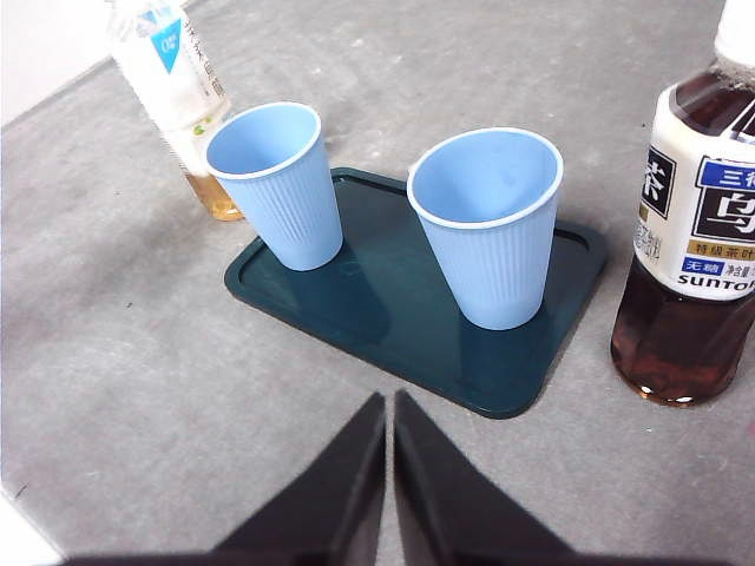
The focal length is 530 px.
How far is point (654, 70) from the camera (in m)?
0.497
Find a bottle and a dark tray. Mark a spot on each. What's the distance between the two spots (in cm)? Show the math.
Bottle: pixel (156, 46), depth ~ 37.7 cm
Dark tray: pixel (381, 303), depth ~ 38.7 cm
Gap in the image plane ~ 24.1 cm
Depth gap = 38.7 - 37.7 = 1.0 cm
Distance = sqrt(gap in the image plane**2 + depth gap**2) = sqrt(24.1**2 + 1.0**2) = 24.1 cm
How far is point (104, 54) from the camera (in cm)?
82.1
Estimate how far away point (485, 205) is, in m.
0.345
